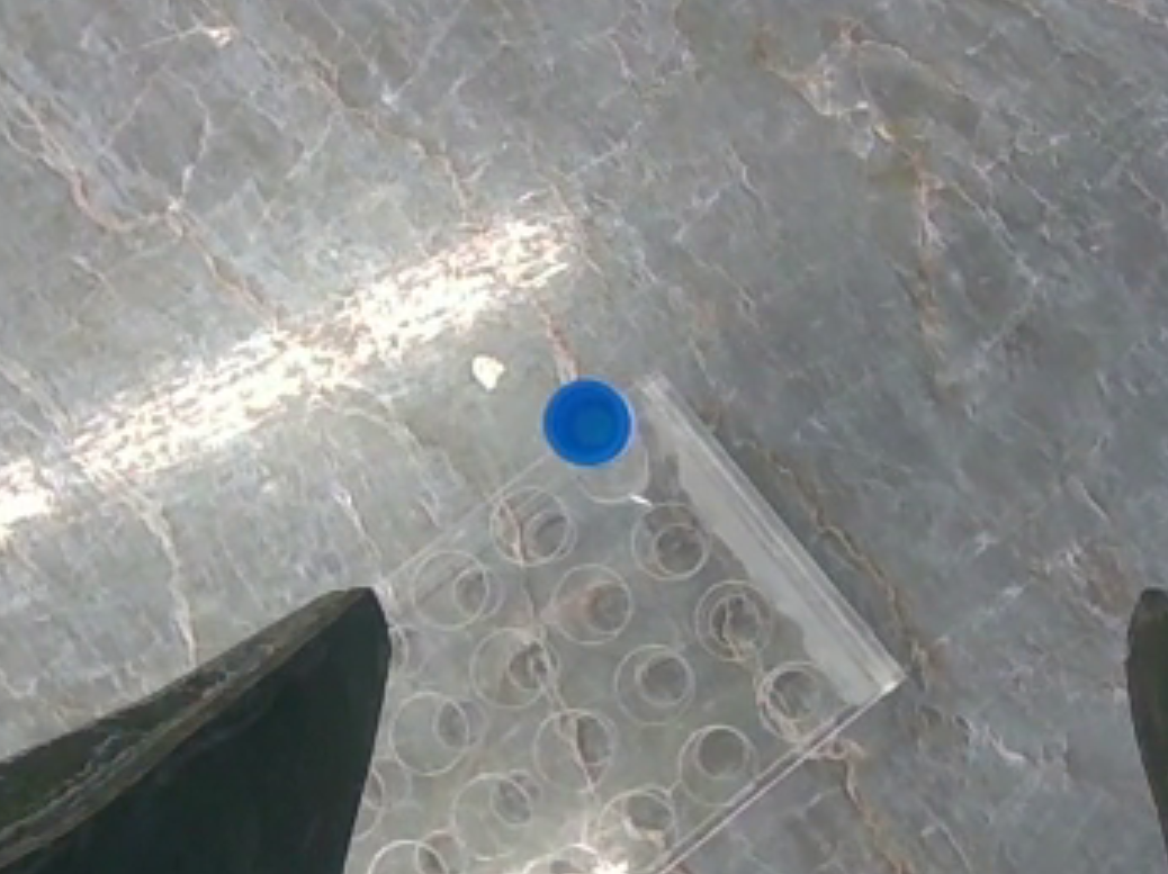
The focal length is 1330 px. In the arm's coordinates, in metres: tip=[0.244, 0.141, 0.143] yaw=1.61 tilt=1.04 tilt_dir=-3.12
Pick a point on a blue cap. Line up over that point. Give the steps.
Blue cap: pixel (585, 416)
Where the gripper would land: (731, 658)
Error right in the picture ~ -0.024 m
Error up in the picture ~ 0.035 m
Picture right, in the arm's axes = (cos(yaw), sin(yaw)) = (cos(1.61), sin(1.61)) = (-0.039, 0.999)
Picture up, in the arm's axes = (-sin(yaw), cos(yaw)) = (-0.999, -0.039)
Move = error right * picture right + error up * picture up = -0.024 * (-0.039, 0.999) + 0.035 * (-0.999, -0.039) = (-0.034, -0.025) m
Goal = tip + move = (0.244, 0.141) + (-0.034, -0.025) = (0.210, 0.116) m
Distance to move = sqrt((-0.034)**2 + (-0.025)**2) = 0.042 m
Lined up already (within 0.02 m)? 0.042 >= 0.02, so no
